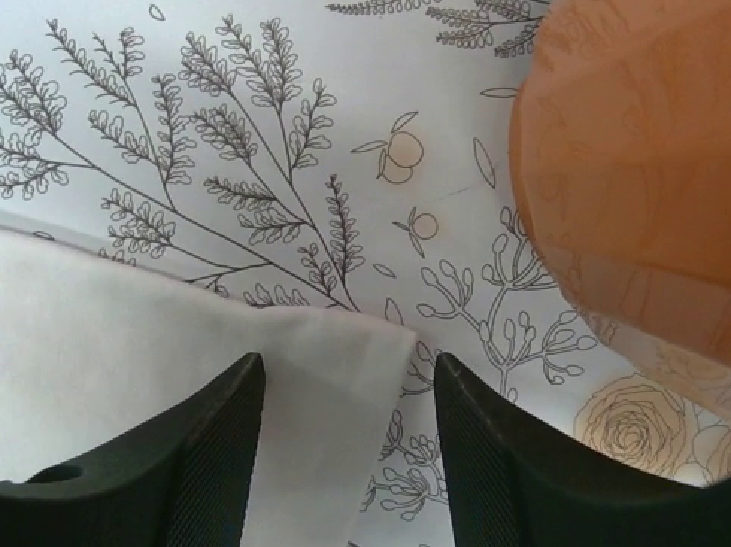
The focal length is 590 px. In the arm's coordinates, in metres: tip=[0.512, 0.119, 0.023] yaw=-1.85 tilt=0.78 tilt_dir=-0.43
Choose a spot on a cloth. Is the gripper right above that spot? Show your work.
Cloth: pixel (26, 351)
Spot straight below the gripper: (343, 359)
Offset right in the image ≈ -0.080 m
Offset up in the image ≈ 0.005 m
Image right, in the arm's axes = (cos(yaw), sin(yaw)) = (cos(-1.85), sin(-1.85)) = (-0.276, -0.961)
Image up, in the arm's axes = (-sin(yaw), cos(yaw)) = (0.961, -0.276)
Move = offset right × image right + offset up × image up = -0.080 × (-0.276, -0.961) + 0.005 × (0.961, -0.276) = (0.027, 0.075) m
New position = tip + move = (0.512, 0.119) + (0.027, 0.075) = (0.539, 0.194) m
Distance to move = √(0.027² + 0.075²) = 0.080 m
Lined up (within 0.02 m)? 0.080 ≥ 0.02, so no
